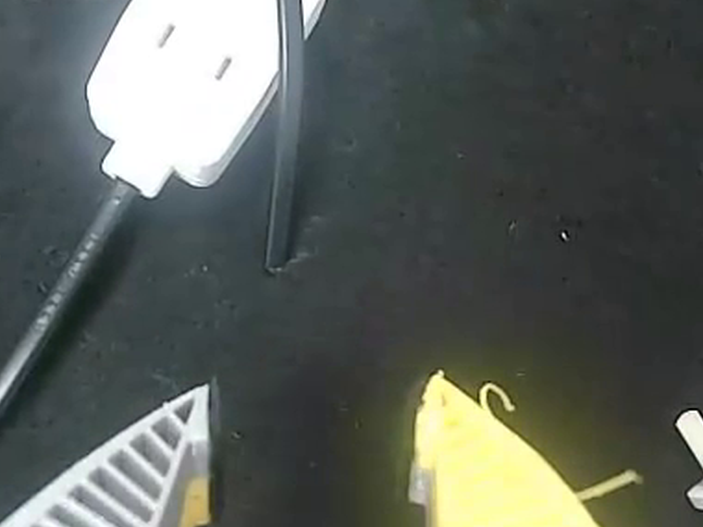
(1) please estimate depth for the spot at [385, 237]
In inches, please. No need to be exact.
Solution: About 7 in
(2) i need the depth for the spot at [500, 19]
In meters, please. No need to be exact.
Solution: About 0.19 m
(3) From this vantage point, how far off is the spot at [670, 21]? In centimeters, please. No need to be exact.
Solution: About 20 cm
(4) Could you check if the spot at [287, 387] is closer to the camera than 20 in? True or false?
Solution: True
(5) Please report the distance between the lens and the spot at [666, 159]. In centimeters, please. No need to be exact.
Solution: About 19 cm
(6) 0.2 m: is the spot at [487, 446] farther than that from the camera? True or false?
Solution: False
